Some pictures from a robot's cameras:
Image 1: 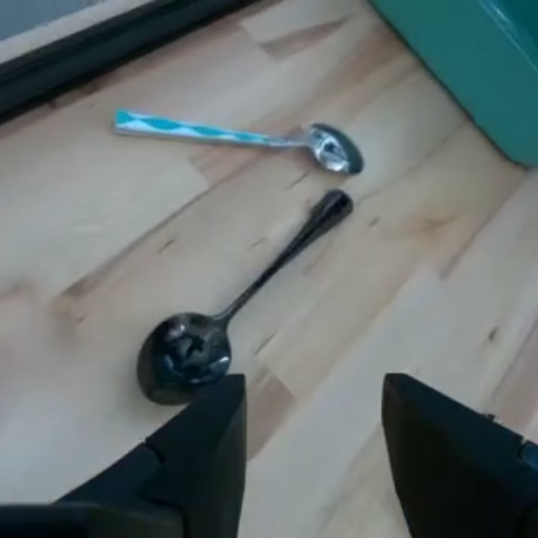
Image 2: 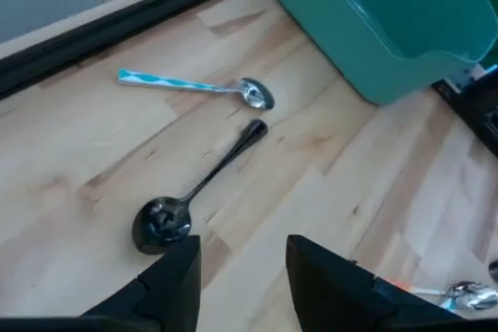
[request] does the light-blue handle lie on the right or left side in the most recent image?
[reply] Left.
